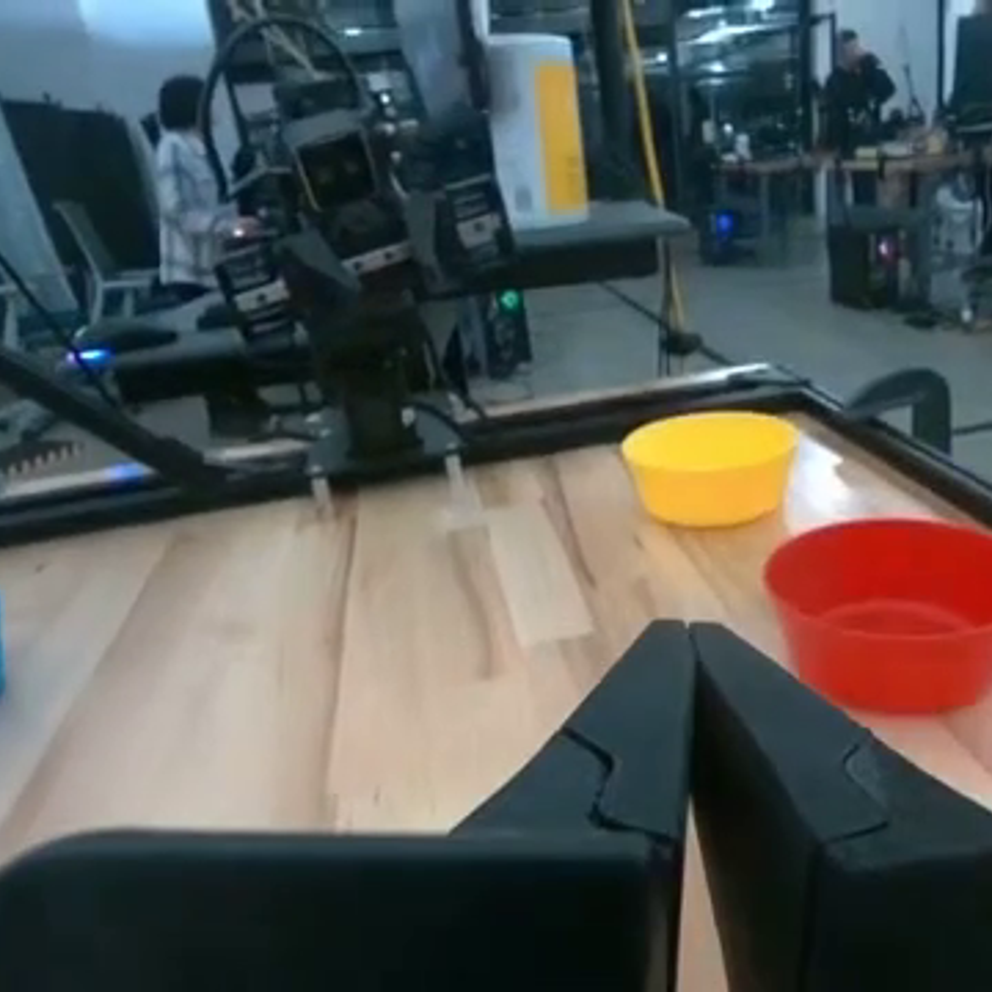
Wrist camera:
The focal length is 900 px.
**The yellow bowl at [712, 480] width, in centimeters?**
I'd say 10.2 centimeters.

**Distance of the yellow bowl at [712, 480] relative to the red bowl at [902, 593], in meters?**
Looks like 0.154 meters.

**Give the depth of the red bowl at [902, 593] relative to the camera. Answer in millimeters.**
The red bowl at [902, 593] sits about 454 millimeters away.

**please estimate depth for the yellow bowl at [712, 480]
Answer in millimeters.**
Approximately 568 millimeters.

